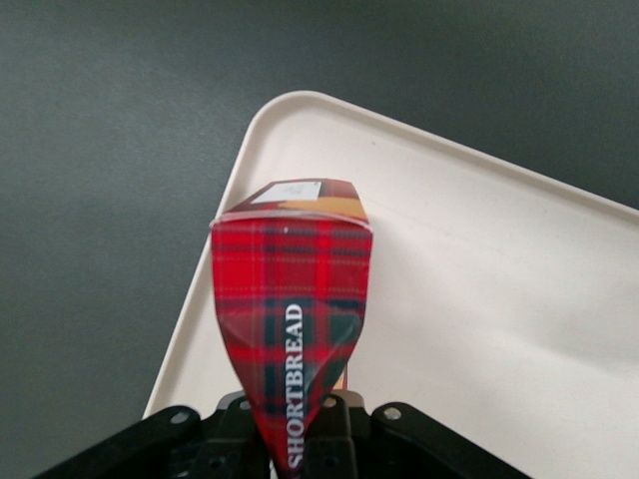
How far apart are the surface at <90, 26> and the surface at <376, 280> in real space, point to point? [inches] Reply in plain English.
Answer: The vector from the surface at <90, 26> to the surface at <376, 280> has a length of 9.1 inches.
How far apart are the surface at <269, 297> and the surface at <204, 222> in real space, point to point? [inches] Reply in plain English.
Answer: The vector from the surface at <269, 297> to the surface at <204, 222> has a length of 6.1 inches.
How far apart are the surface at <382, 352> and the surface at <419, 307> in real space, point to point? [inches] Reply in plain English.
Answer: The vector from the surface at <382, 352> to the surface at <419, 307> has a length of 1.4 inches.
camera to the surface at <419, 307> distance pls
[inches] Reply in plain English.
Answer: From the lens, the surface at <419, 307> is about 9.1 inches away.
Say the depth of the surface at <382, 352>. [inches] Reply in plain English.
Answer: The surface at <382, 352> sits 9.1 inches from the camera.
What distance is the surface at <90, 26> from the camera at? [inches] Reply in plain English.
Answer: Along the camera's viewing axis, the surface at <90, 26> is 9.2 inches out.
